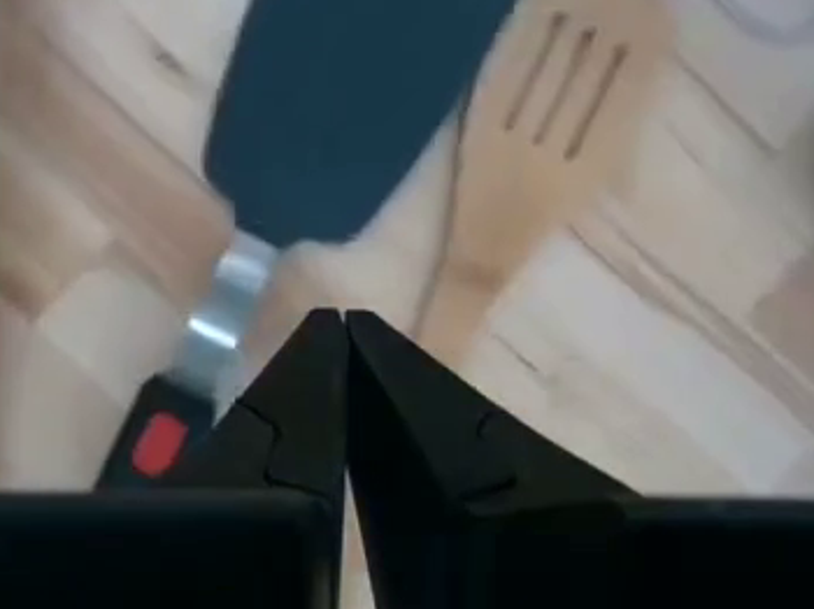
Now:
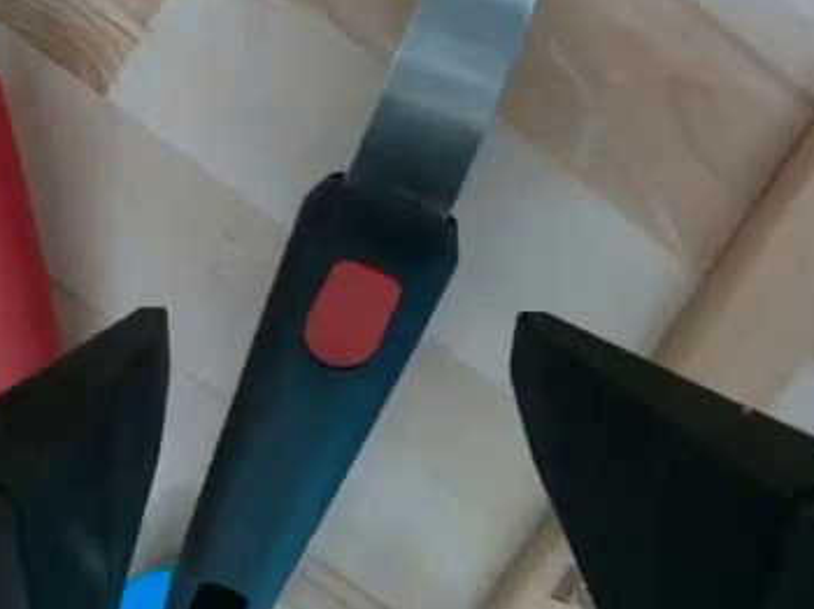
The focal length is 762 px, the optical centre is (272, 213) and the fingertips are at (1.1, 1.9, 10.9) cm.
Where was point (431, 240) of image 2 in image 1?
[203, 405]
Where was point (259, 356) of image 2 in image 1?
[107, 472]
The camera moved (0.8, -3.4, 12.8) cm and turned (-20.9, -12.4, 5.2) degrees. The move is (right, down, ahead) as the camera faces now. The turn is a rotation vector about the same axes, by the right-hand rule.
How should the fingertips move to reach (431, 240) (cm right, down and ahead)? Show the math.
In image 1: (203, 405)
Lens distortion: small
With the camera's turn undone = (203, 405) rotated by (20.9, 12.4, -5.2) degrees = (375, 120)
Disparity in y = 120 − 240 = -120 px
Pixels from centre = 120 − 213 = -93 px
Depth = (focal length × move down − pixels from centre × move ahead) / disparity = (762 × (-3.4) − (-93) × 12.8) / (-120) = (-2590.8 − (-1190.4)) / (-120) = -1400.4 / (-120) = 11.7 cm
Right of the camera = (x − centre x) × depth / focal length = (431 − 272) × 11.7 / 762 = 2.4 cm
Down from the camera = (y − centre y) × depth / focal length = (240 − 213) × 11.7 / 762 = 0.4 cm
From the fingertips = (right, down, depth) − fingertips = (2.4, 0.4, 11.7) − (1.1, 1.9, 10.9) = (1.3, -1.5, 0.8) cm
Between the fingers? maybe
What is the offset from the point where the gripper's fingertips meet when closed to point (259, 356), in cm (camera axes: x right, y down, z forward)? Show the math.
In image 1: (107, 472)
Lens distortion: small
With the camera's turn undone = (107, 472) rotated by (20.9, 12.4, -5.2) degrees = (290, 187)
Disparity in y = 187 − 356 = -169 px
Pixels from centre = 187 − 213 = -26 px
Depth = (focal length × move down − pixels from centre × move ahead) / disparity = (762 × (-3.4) − (-26) × 12.8) / (-169) = (-2590.8 − (-332.8)) / (-169) = -2258 / (-169) = 13.4 cm
Right of the camera = (x − centre x) × depth / focal length = (259 − 272) × 13.4 / 762 = -0.2 cm
Down from the camera = (y − centre y) × depth / focal length = (356 − 213) × 13.4 / 762 = 2.5 cm
From the fingertips = (right, down, depth) − fingertips = (-0.2, 2.5, 13.4) − (1.1, 1.9, 10.9) = (-1.3, 0.6, 2.5) cm
Between the fingers? no
